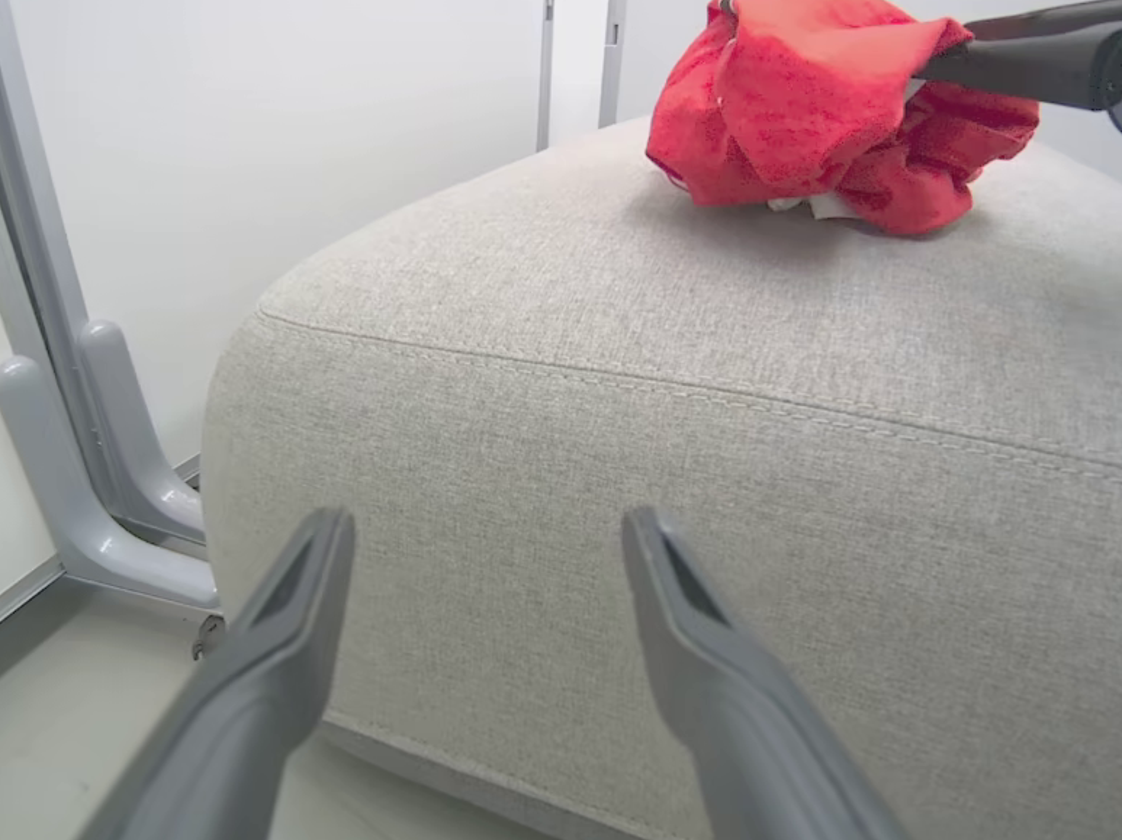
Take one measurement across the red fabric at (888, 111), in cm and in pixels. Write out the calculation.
Actual span ~ 15.4 cm
Edges: (669, 79), (1031, 133)
Span in the image = sqrt((1031 - 669)**2 + (133 - 79)**2) = 366 px
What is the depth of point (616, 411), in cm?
26.0
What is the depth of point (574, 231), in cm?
33.6
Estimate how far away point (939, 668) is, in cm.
23.4
